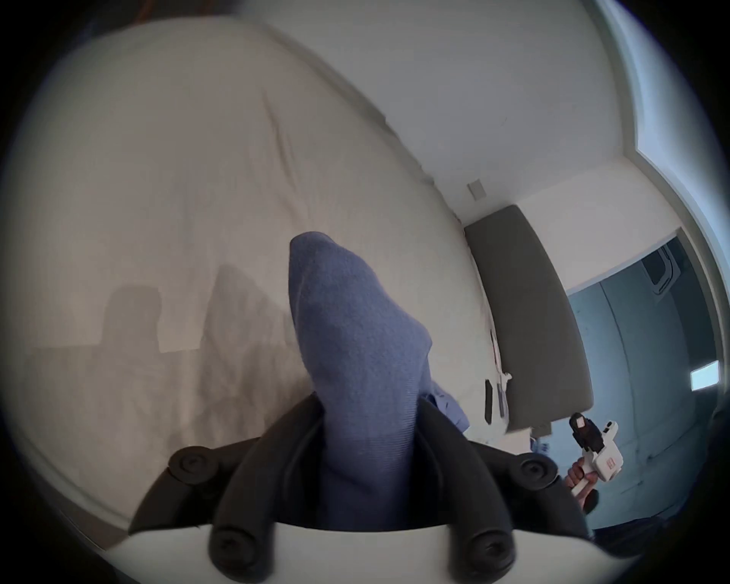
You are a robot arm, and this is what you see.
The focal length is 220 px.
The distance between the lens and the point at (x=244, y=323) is 17.3 cm.
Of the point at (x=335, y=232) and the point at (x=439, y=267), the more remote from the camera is the point at (x=439, y=267).
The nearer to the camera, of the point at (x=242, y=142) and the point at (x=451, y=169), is the point at (x=242, y=142).
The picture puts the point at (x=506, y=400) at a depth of 89.3 cm.
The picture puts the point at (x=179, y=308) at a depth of 13.1 cm.
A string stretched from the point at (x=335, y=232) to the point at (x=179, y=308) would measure 24.8 cm.
